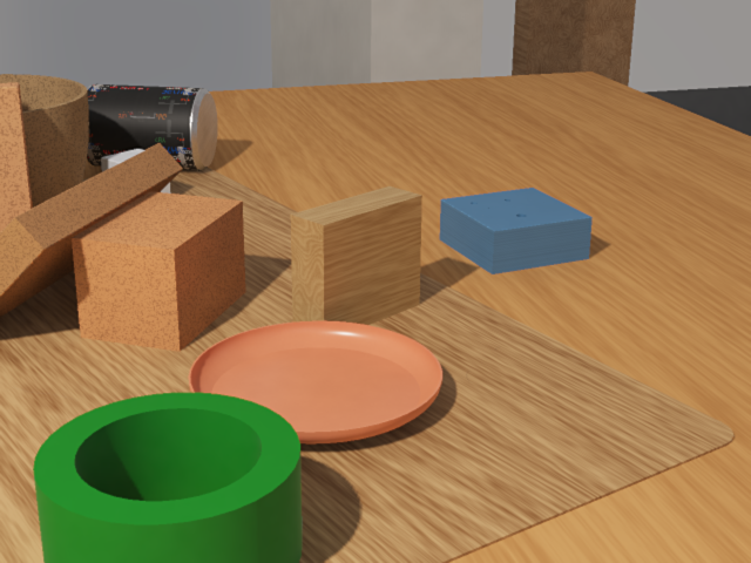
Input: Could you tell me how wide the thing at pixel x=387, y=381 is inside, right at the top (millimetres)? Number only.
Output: 134
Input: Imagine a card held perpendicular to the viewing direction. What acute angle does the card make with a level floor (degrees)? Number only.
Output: 69
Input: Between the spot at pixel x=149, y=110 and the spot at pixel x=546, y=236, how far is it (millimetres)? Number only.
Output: 389
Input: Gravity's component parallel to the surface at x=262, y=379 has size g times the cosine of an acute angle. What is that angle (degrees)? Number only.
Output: 90
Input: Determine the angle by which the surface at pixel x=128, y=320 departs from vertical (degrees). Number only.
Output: 0
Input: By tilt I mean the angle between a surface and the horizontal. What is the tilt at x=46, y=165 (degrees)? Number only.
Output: 81
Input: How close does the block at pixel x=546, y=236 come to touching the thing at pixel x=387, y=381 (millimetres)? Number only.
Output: 157
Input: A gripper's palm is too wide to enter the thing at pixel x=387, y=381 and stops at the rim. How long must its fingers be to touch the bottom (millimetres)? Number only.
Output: 12
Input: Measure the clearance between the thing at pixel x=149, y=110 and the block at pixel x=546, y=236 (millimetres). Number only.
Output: 256
